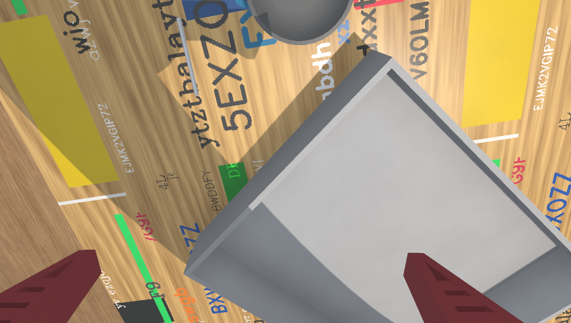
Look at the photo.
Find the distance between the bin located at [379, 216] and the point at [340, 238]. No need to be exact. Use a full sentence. The straight-line distance between the bin located at [379, 216] and the point at [340, 238] is 48 mm.
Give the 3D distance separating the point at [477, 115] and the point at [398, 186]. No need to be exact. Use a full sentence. A string stretched from the point at [477, 115] to the point at [398, 186] would measure 95 mm.
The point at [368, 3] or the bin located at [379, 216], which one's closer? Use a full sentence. Comparing the bin located at [379, 216] with the point at [368, 3], the nearer to the camera is the point at [368, 3].
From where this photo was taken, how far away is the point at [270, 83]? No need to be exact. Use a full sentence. Measured from the camera, the point at [270, 83] is 269 mm away.
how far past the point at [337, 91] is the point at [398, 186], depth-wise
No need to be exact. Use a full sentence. The point at [398, 186] is more remote from the camera than the point at [337, 91] by 48 mm.
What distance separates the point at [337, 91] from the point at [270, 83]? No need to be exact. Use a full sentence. The point at [337, 91] and the point at [270, 83] are 58 mm apart.
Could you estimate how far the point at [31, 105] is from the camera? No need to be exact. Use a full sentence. The point at [31, 105] sits 277 mm from the camera.
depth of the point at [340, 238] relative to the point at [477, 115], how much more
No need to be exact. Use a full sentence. The depth gap between the point at [477, 115] and the farther point at [340, 238] is 55 mm.
